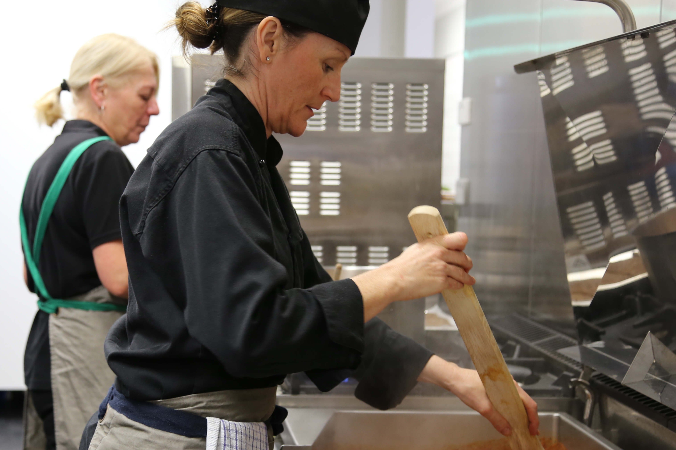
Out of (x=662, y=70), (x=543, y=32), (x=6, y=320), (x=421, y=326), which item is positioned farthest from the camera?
(x=6, y=320)

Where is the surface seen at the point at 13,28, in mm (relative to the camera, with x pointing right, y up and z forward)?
(-1841, 1117, 4264)

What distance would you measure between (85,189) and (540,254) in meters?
1.33

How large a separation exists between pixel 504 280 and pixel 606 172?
1286 millimetres

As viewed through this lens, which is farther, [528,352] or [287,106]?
[528,352]

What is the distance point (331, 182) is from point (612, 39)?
1.03 m

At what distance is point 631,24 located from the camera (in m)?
1.33

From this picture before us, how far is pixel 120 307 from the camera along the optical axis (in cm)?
206

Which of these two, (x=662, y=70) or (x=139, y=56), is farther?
(x=139, y=56)

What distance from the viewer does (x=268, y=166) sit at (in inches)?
47.8

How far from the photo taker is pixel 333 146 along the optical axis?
2.07 metres

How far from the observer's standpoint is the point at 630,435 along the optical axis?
157cm

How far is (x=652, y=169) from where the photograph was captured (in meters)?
1.20

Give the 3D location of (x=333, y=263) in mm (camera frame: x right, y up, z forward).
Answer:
(-14, -106, 2080)

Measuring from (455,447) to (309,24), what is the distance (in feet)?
3.35

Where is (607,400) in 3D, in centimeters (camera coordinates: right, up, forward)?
(57, -37, 166)

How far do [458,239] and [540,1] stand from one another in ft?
4.98

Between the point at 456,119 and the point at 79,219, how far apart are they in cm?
749

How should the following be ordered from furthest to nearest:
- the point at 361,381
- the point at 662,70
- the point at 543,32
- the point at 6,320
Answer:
the point at 6,320
the point at 543,32
the point at 361,381
the point at 662,70

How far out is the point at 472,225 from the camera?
9.75ft

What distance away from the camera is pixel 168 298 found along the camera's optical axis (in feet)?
3.41

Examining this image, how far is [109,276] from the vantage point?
6.37 feet

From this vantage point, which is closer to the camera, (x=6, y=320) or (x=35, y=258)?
(x=35, y=258)
